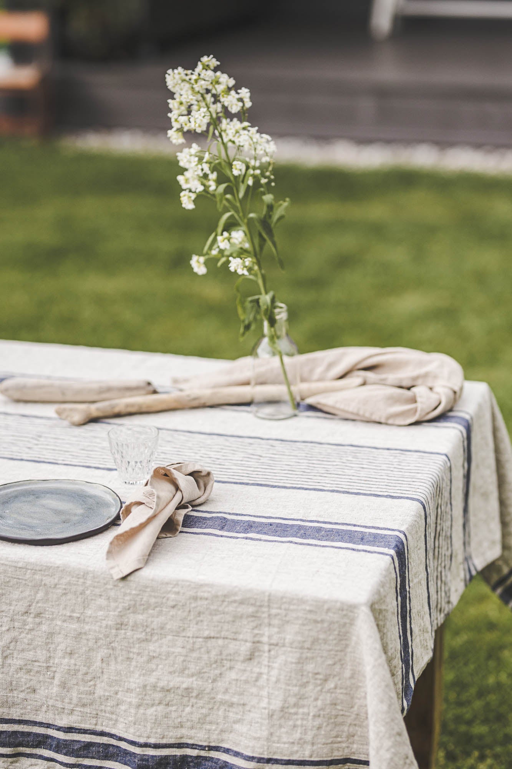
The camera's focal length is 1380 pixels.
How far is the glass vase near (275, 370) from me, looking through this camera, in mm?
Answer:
Approximately 2133 millimetres.
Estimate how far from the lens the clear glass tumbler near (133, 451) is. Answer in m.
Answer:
1.853 metres or so.
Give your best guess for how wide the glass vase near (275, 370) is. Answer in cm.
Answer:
The glass vase near (275, 370): about 7.0 centimetres.
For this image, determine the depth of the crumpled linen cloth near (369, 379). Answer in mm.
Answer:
2120 millimetres.
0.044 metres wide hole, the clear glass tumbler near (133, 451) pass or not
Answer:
No
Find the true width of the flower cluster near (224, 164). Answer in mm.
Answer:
139 millimetres, roughly.
